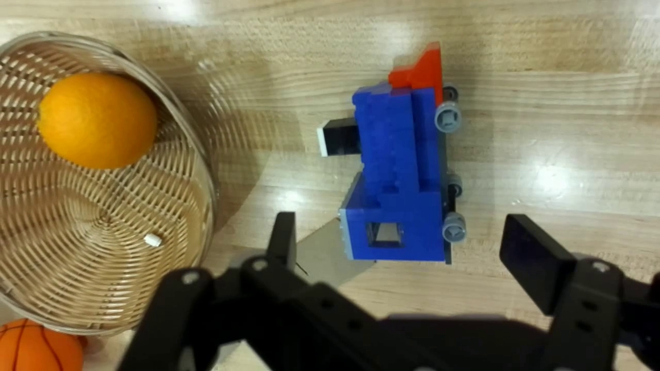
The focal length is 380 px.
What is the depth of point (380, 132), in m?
0.182
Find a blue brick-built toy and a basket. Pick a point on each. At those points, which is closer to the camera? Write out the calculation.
Blue brick-built toy: pixel (402, 220), depth ≈ 18.9 cm
Basket: pixel (83, 271), depth ≈ 30.0 cm
Comparison: 18.9 < 30.0
Answer: blue brick-built toy
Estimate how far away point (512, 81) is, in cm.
20.1
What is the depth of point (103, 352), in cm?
37.9
